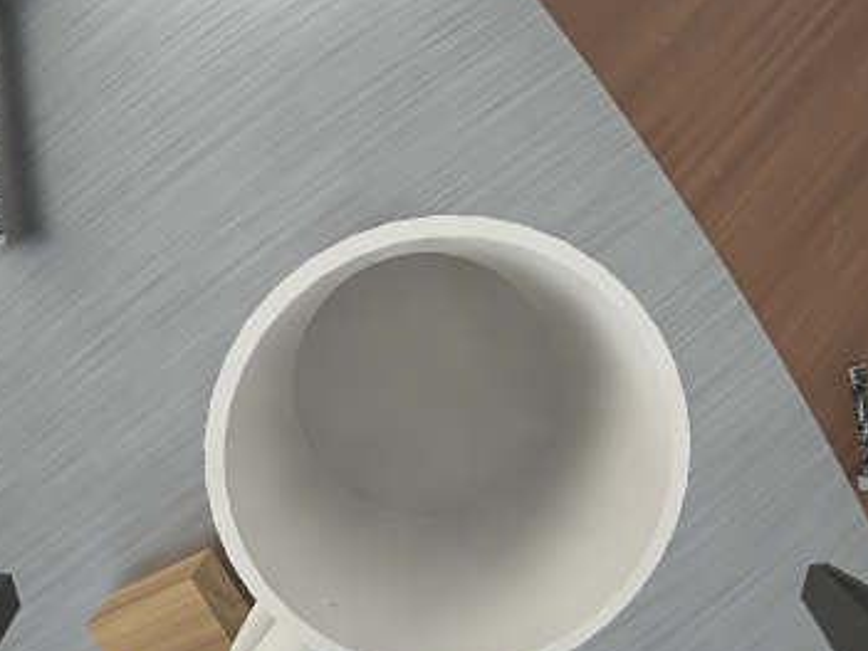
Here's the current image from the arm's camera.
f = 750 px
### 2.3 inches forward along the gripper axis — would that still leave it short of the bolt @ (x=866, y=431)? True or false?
True

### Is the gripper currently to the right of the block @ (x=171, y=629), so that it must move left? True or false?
True

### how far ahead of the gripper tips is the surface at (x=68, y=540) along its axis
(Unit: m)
0.098 meters

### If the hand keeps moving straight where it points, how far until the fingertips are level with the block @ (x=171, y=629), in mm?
73 millimeters

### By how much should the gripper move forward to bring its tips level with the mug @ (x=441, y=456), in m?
0.102 meters

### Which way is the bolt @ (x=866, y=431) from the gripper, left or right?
Right

